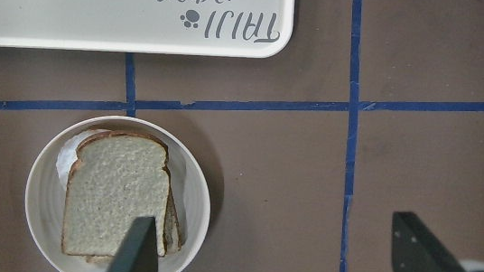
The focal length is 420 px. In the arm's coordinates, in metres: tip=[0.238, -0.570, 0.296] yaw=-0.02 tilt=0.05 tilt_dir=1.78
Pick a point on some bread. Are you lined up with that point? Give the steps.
Bread: at (119, 179)
Spot straight below the gripper: (256, 111)
Gap right in the picture ≈ -0.143 m
Gap up in the picture ≈ -0.061 m
Picture right, in the arm's axes = (cos(yaw), sin(yaw)) = (cos(-0.02), sin(-0.02)) = (1.000, -0.020)
Picture up, in the arm's axes = (-sin(yaw), cos(yaw)) = (0.020, 1.000)
Move = gap right · picture right + gap up · picture up = -0.143 · (1.000, -0.020) + (-0.061) · (0.020, 1.000) = (-0.144, -0.058) m
New position = tip + move = (0.238, -0.570) + (-0.144, -0.058) = (0.094, -0.628) m
Distance to move = √((-0.144)² + (-0.058)²) = 0.155 m
Lined up (within 0.02 m)? 0.155 ≥ 0.02, so no
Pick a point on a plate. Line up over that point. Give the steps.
Plate: at (45, 192)
Spot straight below the gripper: (256, 111)
Gap right in the picture ≈ -0.233 m
Gap up in the picture ≈ -0.083 m
Picture right, in the arm's axes = (cos(yaw), sin(yaw)) = (cos(-0.02), sin(-0.02)) = (1.000, -0.020)
Picture up, in the arm's axes = (-sin(yaw), cos(yaw)) = (0.020, 1.000)
Move = gap right · picture right + gap up · picture up = -0.233 · (1.000, -0.020) + (-0.083) · (0.020, 1.000) = (-0.235, -0.078) m
New position = tip + move = (0.238, -0.570) + (-0.235, -0.078) = (0.003, -0.648) m
Distance to move = √((-0.235)² + (-0.078)²) = 0.248 m
Lined up before the move (within 0.02 m)? 0.248 ≥ 0.02, so no
